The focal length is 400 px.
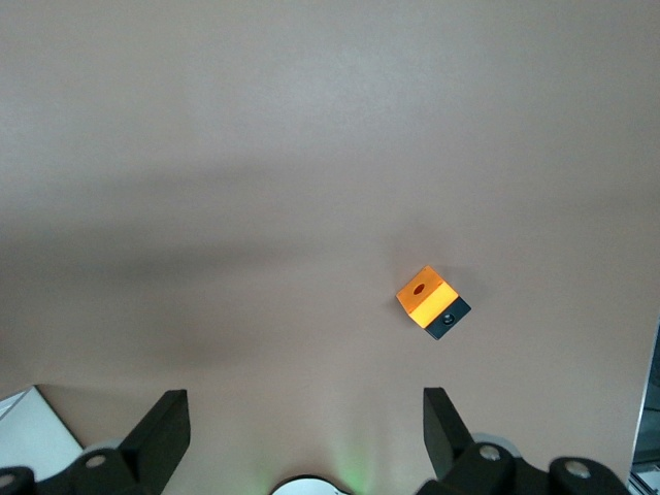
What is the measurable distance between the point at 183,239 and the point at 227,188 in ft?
0.332

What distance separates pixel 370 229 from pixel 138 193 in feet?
1.105

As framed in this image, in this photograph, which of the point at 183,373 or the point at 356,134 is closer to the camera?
the point at 356,134

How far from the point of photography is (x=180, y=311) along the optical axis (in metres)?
0.614

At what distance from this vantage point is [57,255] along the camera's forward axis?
56.7 cm

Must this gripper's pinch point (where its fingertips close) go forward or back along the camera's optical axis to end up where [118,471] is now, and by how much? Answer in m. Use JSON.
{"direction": "back", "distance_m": 0.064}

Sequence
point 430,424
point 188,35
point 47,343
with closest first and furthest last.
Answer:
1. point 430,424
2. point 188,35
3. point 47,343

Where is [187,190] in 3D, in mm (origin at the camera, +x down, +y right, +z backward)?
(-83, -205, -561)

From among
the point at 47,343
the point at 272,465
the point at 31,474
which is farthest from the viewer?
the point at 272,465

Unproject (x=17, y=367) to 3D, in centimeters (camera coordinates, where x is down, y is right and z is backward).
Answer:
(18.3, -48.7, -61.0)

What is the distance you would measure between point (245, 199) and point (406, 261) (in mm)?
264

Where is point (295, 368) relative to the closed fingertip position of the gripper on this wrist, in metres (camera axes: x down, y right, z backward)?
(0.140, -0.051, -0.503)

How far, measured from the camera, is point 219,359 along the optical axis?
0.646m

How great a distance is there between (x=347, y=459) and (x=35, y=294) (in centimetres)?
58.6

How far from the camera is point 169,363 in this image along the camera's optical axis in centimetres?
63.8

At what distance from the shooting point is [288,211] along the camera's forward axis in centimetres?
58.7

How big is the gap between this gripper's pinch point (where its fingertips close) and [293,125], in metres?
0.453

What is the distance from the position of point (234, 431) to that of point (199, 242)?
344 millimetres

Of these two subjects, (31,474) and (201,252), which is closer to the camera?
(31,474)

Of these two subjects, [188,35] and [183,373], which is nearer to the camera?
[188,35]

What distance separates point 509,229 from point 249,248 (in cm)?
41.0

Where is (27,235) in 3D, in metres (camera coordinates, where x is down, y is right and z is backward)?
(-0.019, -0.428, -0.555)

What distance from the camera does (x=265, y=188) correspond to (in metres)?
0.573

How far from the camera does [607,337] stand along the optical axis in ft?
2.356

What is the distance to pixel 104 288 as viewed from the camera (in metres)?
0.589

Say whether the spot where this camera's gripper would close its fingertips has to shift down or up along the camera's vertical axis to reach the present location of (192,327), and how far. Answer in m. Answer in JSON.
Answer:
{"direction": "down", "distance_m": 0.063}

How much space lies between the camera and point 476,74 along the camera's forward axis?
55.7cm
